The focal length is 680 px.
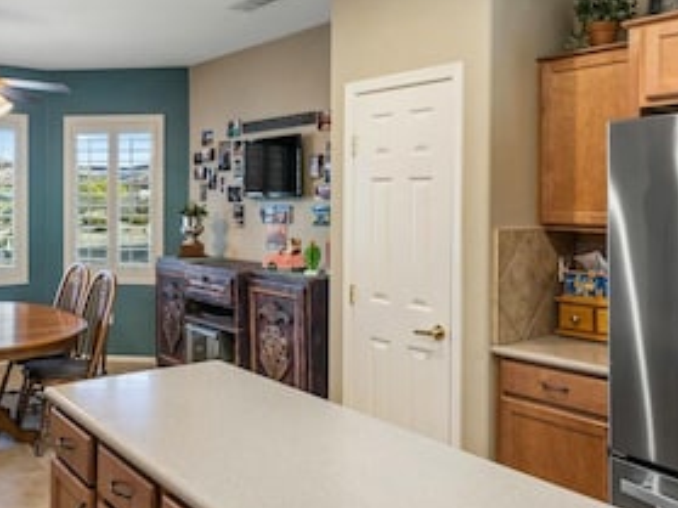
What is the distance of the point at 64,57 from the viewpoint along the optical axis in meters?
5.67

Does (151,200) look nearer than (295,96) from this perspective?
No

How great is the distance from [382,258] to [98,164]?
3.88m

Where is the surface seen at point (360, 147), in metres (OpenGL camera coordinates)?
(0.10, 0.57, -3.54)

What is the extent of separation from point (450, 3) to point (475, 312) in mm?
1392

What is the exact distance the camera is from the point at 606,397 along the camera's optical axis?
2758 mm

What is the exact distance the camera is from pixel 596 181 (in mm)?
3059

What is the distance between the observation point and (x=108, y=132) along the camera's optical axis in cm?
624

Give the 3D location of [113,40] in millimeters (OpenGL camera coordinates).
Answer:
(-1813, 1710, -5136)

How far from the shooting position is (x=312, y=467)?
163 cm

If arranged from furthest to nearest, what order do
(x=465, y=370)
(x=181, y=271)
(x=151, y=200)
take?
(x=151, y=200), (x=181, y=271), (x=465, y=370)

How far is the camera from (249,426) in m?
1.88

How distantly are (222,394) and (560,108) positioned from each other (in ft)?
6.57

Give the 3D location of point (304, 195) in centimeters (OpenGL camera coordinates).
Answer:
(-27, 44, -504)

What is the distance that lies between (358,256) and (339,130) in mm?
691

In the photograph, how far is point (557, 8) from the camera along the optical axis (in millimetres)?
3318

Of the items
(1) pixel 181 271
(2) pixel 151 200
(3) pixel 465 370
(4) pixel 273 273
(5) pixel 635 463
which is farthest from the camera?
(2) pixel 151 200

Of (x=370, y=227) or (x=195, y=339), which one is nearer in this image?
(x=370, y=227)

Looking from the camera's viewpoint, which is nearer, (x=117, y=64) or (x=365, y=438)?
(x=365, y=438)

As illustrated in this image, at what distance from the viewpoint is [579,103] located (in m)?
3.08

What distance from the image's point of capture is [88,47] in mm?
5343

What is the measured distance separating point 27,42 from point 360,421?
4592mm

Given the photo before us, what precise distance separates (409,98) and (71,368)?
2770mm
